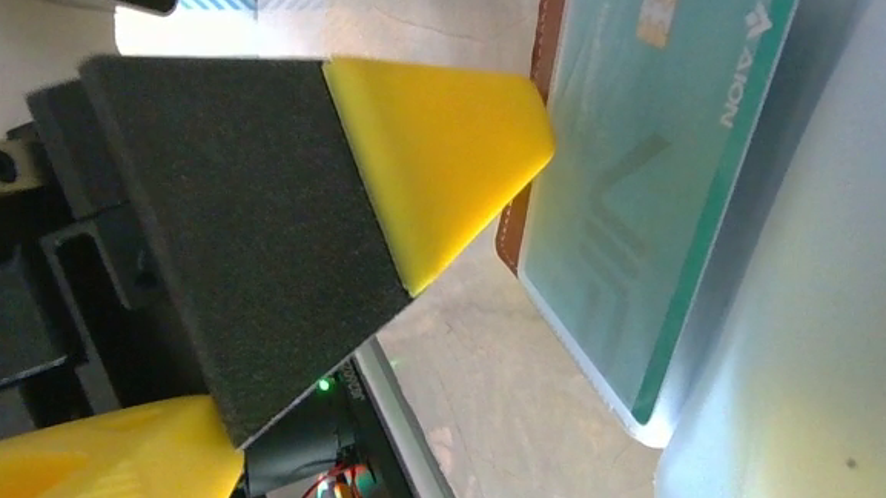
From the camera's view, is my hand to the left of the frosted sleeve seen at 857,275?
a: No
b: Yes
-> b
Quick question: up or down in the image to get the gripper away from the frosted sleeve seen at 857,275?
a: down
b: up
-> a
